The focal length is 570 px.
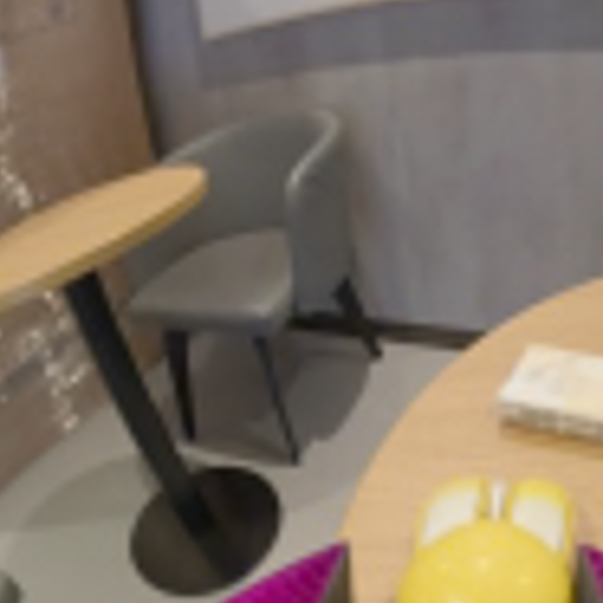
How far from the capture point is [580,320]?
0.326m

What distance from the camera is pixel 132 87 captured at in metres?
1.778

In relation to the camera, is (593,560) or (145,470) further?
(145,470)

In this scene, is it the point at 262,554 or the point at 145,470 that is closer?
the point at 262,554

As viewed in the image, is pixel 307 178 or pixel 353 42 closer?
pixel 307 178

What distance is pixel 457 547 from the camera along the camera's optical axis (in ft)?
0.530

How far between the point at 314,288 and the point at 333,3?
2.386 feet

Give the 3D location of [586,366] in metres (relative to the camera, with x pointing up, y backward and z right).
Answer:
(-0.032, -0.257, 0.141)

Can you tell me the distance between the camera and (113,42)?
166.3 cm

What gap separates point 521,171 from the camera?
1.290m

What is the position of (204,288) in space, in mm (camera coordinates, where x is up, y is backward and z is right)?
(36, -1451, -254)

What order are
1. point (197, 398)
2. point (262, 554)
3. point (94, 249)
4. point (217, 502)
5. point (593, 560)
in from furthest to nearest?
1. point (197, 398)
2. point (217, 502)
3. point (262, 554)
4. point (94, 249)
5. point (593, 560)

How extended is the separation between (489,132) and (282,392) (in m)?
0.942

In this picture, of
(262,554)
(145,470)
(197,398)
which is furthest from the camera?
(197,398)

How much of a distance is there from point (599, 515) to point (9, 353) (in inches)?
72.00

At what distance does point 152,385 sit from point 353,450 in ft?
2.902

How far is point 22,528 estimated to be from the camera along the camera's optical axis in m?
1.494

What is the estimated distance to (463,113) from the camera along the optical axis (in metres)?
1.298

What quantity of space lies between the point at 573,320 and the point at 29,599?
59.40 inches

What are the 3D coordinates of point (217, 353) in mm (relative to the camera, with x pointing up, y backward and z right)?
(-175, -1998, -304)

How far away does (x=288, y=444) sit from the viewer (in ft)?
4.557

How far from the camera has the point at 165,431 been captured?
1171 mm

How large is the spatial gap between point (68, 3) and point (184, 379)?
123.1 cm
